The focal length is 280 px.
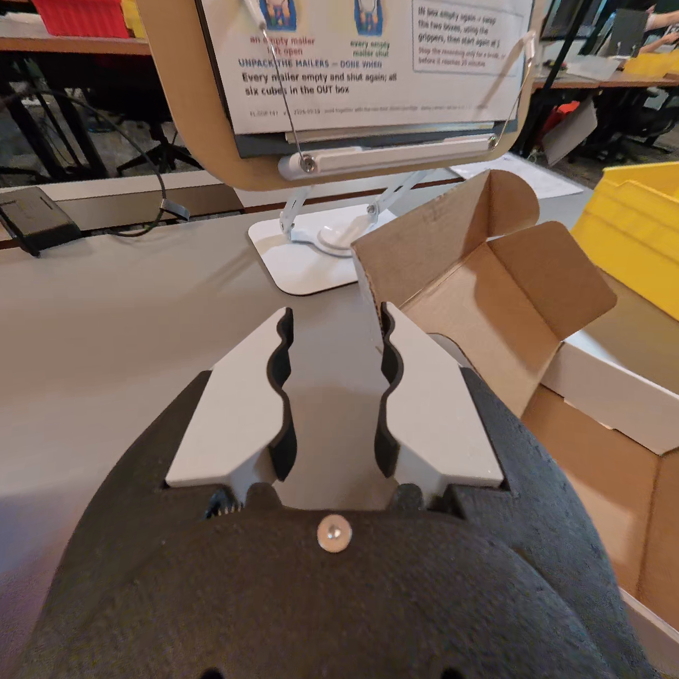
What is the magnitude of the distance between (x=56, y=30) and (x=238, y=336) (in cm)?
160.0

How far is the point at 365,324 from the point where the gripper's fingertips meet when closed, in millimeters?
152

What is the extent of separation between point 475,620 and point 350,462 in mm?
178

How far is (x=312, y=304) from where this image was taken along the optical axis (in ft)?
1.038

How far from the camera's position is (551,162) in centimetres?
261.8

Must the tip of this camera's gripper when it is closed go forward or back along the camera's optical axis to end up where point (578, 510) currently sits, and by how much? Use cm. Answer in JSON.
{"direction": "back", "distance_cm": 9.5}

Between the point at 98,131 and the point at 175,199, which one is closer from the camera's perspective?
the point at 175,199

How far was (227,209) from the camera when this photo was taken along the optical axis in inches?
17.11

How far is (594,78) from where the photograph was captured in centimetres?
220.8

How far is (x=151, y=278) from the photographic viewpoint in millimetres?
322

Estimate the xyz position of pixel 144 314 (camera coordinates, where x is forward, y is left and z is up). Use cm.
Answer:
(28.7, 19.7, 2.5)

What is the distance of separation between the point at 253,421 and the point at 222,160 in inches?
7.70

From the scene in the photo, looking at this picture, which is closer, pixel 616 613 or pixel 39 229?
pixel 616 613

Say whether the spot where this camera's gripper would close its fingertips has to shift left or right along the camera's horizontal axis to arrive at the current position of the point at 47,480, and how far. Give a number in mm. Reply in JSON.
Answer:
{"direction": "left", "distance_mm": 193}

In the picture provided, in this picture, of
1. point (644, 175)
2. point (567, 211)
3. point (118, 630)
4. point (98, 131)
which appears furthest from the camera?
point (98, 131)

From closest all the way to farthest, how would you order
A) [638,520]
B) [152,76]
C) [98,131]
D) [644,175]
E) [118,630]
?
[118,630], [638,520], [644,175], [152,76], [98,131]

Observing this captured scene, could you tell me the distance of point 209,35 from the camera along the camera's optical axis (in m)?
0.165

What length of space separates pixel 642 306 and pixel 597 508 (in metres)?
0.299

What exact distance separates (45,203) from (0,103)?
0.101m

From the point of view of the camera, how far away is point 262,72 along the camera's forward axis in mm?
181

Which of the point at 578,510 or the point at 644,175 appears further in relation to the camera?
the point at 644,175

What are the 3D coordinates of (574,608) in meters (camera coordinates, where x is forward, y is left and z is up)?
(0.044, -0.037, -0.042)

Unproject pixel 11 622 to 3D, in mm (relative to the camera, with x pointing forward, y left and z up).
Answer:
(147, 169, -146)

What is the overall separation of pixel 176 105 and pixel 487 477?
247 millimetres

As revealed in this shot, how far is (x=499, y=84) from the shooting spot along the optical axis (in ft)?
0.857

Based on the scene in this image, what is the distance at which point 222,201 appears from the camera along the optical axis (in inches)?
17.63

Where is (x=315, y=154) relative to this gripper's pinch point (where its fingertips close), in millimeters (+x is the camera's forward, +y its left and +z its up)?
(52, 17, 118)
